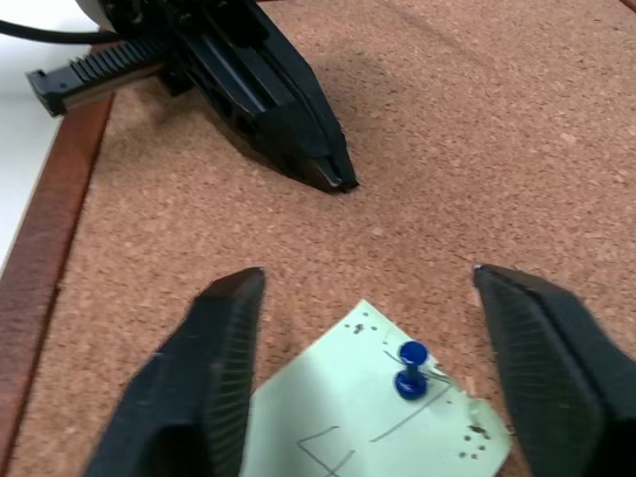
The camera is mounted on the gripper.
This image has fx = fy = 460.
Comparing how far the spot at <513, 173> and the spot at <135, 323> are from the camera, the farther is the spot at <513, 173>.
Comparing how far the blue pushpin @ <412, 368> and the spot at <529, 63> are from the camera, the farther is the spot at <529, 63>.
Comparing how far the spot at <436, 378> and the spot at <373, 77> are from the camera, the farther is the spot at <373, 77>.
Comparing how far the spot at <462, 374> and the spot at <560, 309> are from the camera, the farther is the spot at <462, 374>.
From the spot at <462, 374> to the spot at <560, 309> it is 44 mm.
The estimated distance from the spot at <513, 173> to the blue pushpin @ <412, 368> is 88 mm.
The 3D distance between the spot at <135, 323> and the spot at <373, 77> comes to 142 mm.
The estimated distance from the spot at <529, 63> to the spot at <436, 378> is 161 mm.
